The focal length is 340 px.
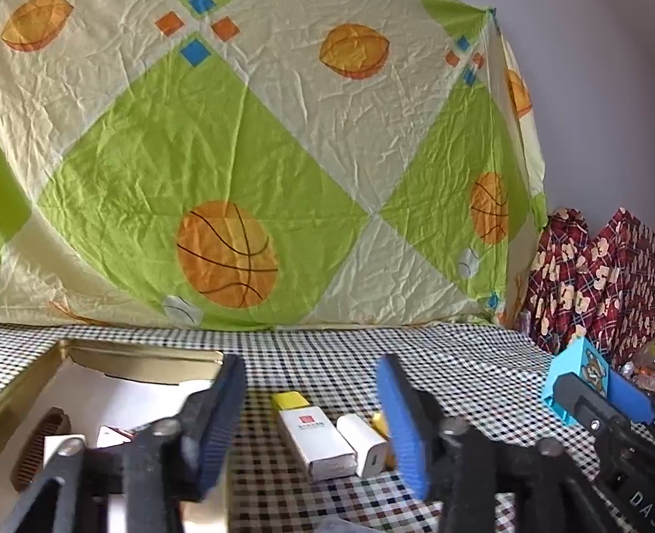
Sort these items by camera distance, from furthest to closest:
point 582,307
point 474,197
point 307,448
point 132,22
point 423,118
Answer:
1. point 582,307
2. point 474,197
3. point 423,118
4. point 132,22
5. point 307,448

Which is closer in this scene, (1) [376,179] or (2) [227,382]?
(2) [227,382]

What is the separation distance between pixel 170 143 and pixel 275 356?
33.4 cm

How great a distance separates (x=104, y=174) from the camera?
0.38m

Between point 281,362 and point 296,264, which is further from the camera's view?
point 296,264

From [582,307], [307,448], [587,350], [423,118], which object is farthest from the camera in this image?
[582,307]

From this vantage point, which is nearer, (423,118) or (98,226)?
(98,226)

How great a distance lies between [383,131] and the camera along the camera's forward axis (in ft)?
1.78

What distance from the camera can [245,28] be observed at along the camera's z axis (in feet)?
1.37

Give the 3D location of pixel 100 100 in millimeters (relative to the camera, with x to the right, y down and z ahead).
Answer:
(-316, -240, 351)

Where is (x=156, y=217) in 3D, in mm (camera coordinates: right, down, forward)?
(-238, -70, 421)

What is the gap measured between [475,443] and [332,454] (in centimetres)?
18.9

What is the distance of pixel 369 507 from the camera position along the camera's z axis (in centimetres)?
19.7

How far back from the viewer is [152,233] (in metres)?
0.42

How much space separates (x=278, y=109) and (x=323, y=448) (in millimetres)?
449

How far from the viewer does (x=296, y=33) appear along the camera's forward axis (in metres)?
0.45

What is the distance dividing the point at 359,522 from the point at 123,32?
642mm

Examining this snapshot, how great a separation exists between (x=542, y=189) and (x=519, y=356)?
0.44m

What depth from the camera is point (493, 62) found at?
2.076 ft

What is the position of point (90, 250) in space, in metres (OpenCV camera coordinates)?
(-0.341, -0.026, 0.397)

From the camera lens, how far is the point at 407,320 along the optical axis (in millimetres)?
624

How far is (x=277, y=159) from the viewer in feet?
1.57

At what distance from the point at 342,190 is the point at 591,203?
3.087 feet
